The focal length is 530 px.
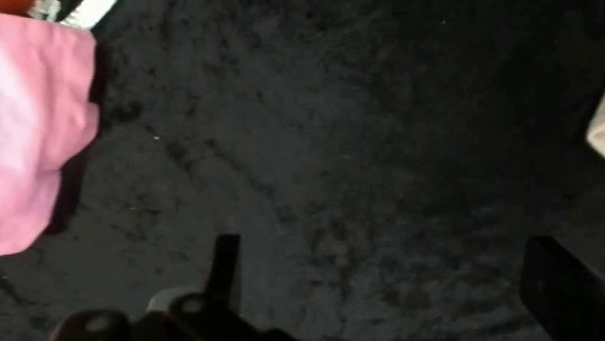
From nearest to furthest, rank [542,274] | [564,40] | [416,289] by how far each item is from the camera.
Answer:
1. [542,274]
2. [564,40]
3. [416,289]

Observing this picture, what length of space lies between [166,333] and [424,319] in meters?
0.271

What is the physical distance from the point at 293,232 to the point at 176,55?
5.33 inches

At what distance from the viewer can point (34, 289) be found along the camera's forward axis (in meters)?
0.381

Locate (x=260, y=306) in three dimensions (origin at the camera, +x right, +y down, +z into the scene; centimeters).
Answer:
(-2.9, 9.4, 36.3)

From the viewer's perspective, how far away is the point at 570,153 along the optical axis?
315mm

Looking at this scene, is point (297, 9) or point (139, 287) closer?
point (297, 9)

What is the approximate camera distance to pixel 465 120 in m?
0.318

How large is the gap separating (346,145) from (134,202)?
149mm

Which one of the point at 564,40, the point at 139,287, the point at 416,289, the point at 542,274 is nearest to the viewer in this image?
the point at 542,274

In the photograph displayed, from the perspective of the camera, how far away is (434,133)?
0.322 m

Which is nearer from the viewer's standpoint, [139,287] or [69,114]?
[69,114]

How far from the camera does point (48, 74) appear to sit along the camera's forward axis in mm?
290

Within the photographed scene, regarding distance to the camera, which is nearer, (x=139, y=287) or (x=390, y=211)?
(x=390, y=211)

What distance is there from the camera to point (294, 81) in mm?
324

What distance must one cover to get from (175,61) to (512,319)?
27.0 centimetres

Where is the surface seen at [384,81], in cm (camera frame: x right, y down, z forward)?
(4.9, -5.3, 31.8)

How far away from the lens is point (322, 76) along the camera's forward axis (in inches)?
12.65

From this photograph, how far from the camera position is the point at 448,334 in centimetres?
35.0

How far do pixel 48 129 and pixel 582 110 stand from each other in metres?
0.305

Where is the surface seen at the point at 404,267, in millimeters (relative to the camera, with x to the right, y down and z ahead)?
(66, 63, 344)

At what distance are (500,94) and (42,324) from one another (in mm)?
356

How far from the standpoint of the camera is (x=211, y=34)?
32.3cm
